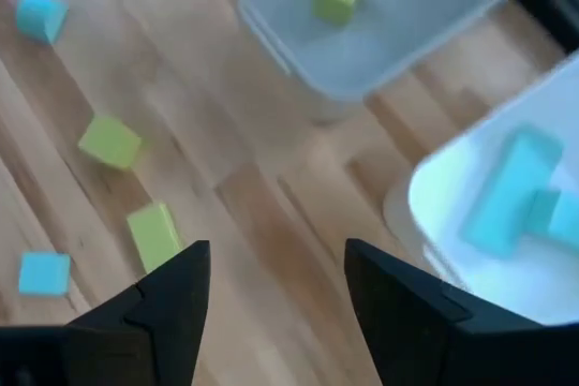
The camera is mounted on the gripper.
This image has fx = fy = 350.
Question: In terms of the image's left and right, which way does the small teal block seen at (45, 266) go to reach the yellow-green block seen at (150, 221)?
Answer: right

Question: Is the small teal block seen at (45, 266) narrow enough to fit between fingers with a 2 cm opening? (Y/N)
Answer: N

